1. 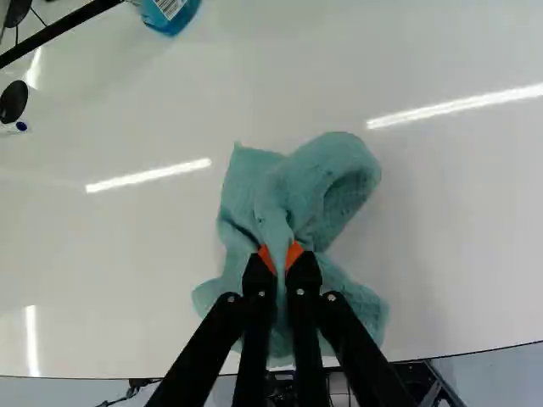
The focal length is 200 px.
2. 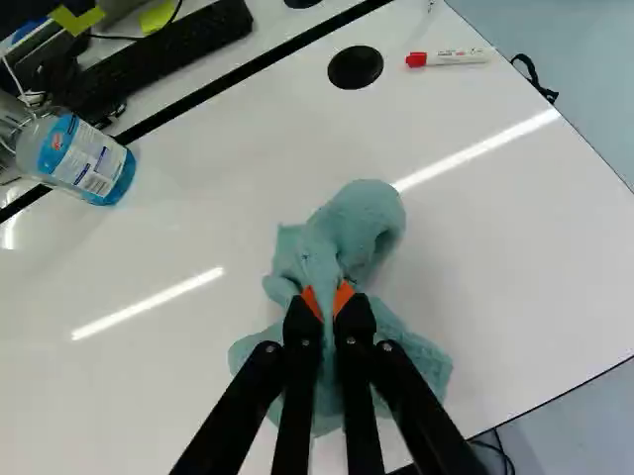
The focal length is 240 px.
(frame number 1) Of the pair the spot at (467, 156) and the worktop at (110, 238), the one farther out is the worktop at (110, 238).
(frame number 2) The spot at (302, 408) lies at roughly 9.5 cm from the camera.
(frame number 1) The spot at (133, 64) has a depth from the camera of 31.3 cm.
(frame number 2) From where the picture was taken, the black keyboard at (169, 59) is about 43.5 cm away.
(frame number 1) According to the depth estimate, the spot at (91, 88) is 32.6 cm from the camera.
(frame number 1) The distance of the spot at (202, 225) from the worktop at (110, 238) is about 15.1 cm.
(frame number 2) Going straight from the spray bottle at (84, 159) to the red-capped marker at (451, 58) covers 55.6 cm.
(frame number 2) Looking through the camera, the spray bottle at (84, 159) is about 33.5 cm away.
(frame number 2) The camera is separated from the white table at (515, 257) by 27.0 cm.
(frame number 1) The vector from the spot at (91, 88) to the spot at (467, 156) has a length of 55.1 cm.
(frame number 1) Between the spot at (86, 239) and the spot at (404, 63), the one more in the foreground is the spot at (404, 63).
